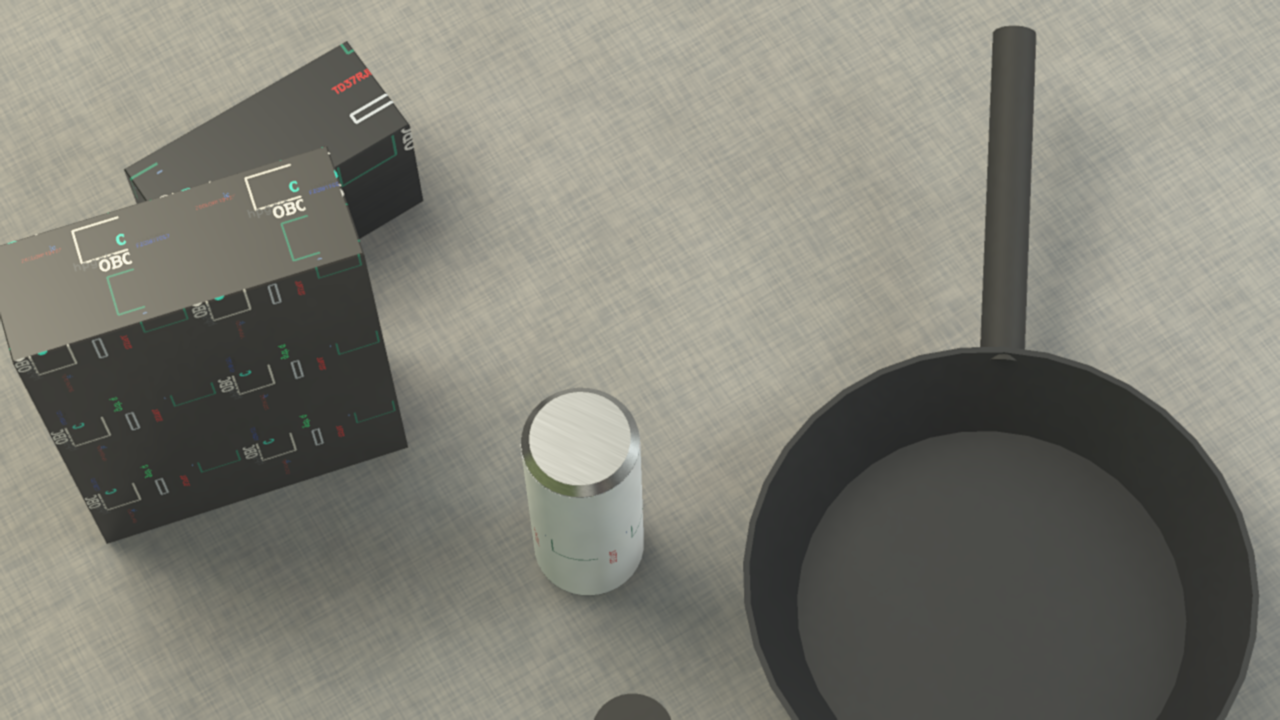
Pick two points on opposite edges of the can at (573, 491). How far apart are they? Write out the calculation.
Physical size ≈ 5.1 cm
Edge pixels: (527, 493), (641, 489)
Apparent size = √((641 - 527)² + (493 - 489)²) = 114 px
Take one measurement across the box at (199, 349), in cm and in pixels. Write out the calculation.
Physical size ≈ 15.4 cm
Edge pixels: (32, 401), (373, 296)
Apparent size = √((373 - 32)² + (401 - 296)²) = 357 px
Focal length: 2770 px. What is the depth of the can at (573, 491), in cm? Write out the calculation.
Depth = focal length · physical size / apparent size = 2770 · 5.1 / 114 = 123.9 cm
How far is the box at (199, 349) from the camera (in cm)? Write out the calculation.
Depth = focal length · physical size / apparent size = 2770 · 15.4 / 357 = 119.5 cm
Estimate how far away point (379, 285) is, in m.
1.41
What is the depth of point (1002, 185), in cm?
136.5
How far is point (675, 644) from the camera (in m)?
1.33
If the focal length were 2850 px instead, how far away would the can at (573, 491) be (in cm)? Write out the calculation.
Depth = focal length · physical size / apparent size = 2850 · 5.1 / 114 = 127.5 cm
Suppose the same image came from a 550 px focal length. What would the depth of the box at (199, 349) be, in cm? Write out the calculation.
Depth = focal length · physical size / apparent size = 550 · 15.4 / 357 = 23.7 cm
